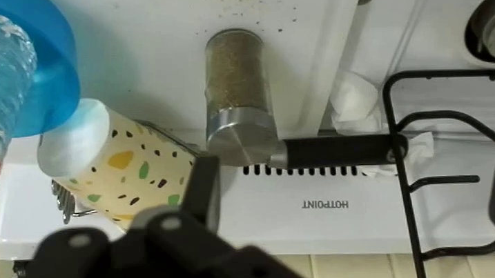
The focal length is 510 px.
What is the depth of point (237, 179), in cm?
48.8
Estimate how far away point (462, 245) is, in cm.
50.1
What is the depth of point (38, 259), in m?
0.102
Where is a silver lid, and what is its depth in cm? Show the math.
Location: (241, 128)
Edge pixels: (207, 136), (277, 136)
Size in the image = 277 - 207 = 70 px
Real size ≈ 4.3 cm
Distance from the camera = focal length × real size / size in the image = 510 × 4.3 / 70 = 31.3 cm
